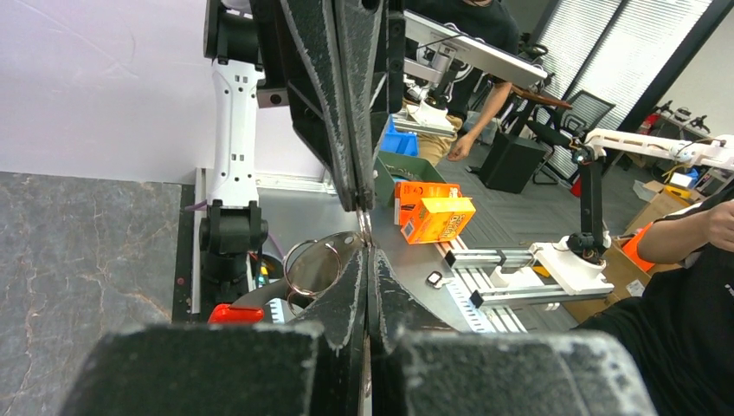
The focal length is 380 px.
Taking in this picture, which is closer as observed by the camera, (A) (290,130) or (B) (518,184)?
(A) (290,130)

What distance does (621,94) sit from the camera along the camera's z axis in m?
3.606

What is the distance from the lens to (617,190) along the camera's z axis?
161.07 inches

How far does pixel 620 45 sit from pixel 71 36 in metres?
4.408

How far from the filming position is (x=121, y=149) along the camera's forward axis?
0.711 meters

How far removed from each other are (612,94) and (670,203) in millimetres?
1268

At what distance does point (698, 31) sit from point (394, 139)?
3.655 m

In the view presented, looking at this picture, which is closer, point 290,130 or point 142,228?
point 142,228

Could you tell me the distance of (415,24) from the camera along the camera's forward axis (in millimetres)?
853

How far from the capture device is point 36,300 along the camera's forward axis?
1.558 ft

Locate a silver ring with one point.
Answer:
(286, 261)

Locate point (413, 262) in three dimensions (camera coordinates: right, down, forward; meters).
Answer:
(0.084, 0.111, 0.782)

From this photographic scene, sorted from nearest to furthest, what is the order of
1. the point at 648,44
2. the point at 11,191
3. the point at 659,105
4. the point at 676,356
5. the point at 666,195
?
the point at 11,191
the point at 676,356
the point at 666,195
the point at 648,44
the point at 659,105

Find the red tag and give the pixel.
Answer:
(235, 312)

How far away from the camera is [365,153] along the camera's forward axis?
0.144 meters

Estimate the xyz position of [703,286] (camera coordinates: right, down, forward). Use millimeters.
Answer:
(660, 155, 740)

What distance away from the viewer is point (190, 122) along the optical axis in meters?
0.729

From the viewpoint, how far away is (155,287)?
54.6cm
